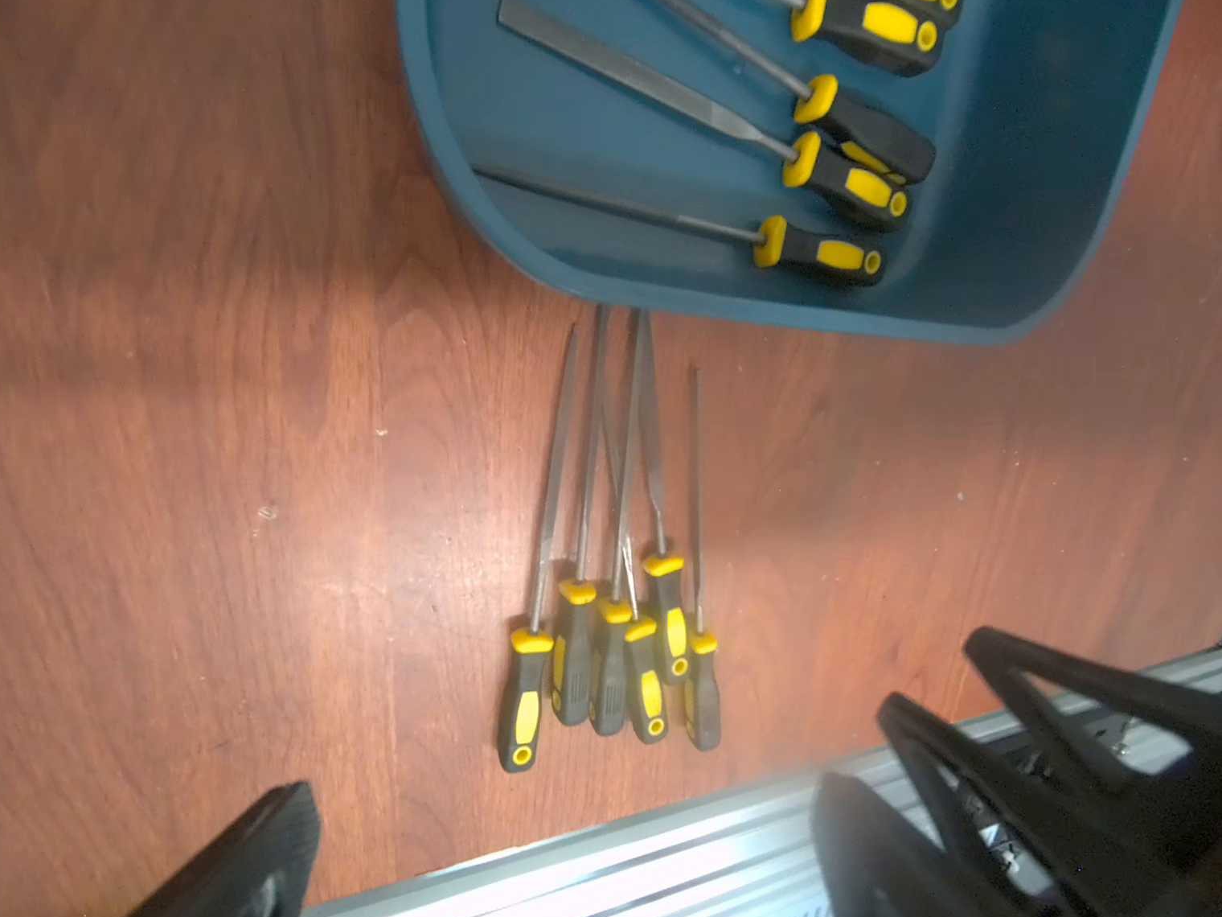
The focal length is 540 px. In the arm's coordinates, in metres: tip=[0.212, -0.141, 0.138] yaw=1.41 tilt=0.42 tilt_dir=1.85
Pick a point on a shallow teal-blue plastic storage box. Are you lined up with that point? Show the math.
Shallow teal-blue plastic storage box: at (1028, 108)
Going straight down, the gripper lands at: (448, 530)
Gap right in the picture ≈ 0.230 m
Gap up in the picture ≈ 0.147 m
Picture right, in the arm's axes = (cos(yaw), sin(yaw)) = (cos(1.41), sin(1.41)) = (0.160, 0.987)
Picture up, in the arm's axes = (-sin(yaw), cos(yaw)) = (-0.987, 0.160)
Move = gap right × picture right + gap up × picture up = 0.230 × (0.160, 0.987) + 0.147 × (-0.987, 0.160) = (-0.108, 0.251) m
New position = tip + move = (0.212, -0.141) + (-0.108, 0.251) = (0.104, 0.110) m
Distance to move = √((-0.108)² + 0.251²) = 0.273 m
Lined up (within 0.02 m)? 0.273 ≥ 0.02, so no
